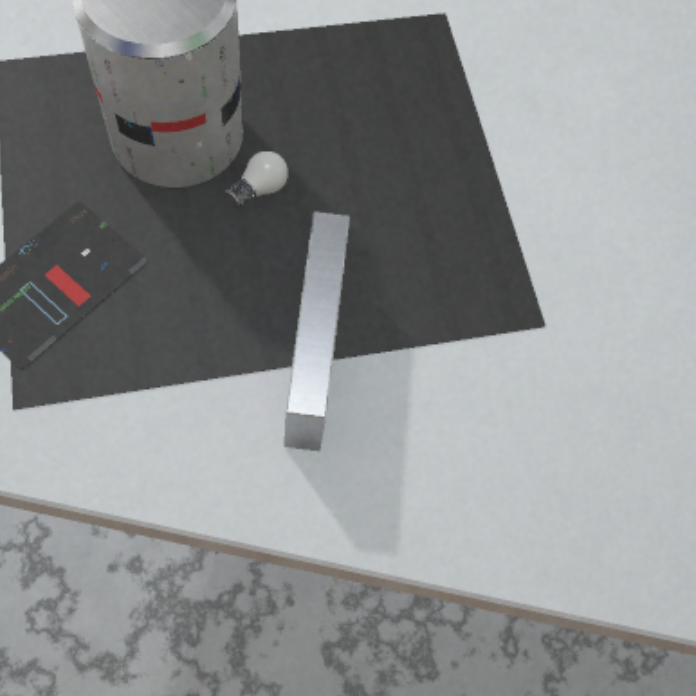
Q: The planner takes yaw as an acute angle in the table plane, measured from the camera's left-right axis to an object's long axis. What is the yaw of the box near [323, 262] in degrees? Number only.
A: 84
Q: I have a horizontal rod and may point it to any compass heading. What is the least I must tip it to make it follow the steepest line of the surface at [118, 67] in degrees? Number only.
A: 90
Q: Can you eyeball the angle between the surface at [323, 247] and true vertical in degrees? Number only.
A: 90
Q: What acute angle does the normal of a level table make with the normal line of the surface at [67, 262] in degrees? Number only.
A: 0
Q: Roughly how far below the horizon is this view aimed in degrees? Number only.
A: 66
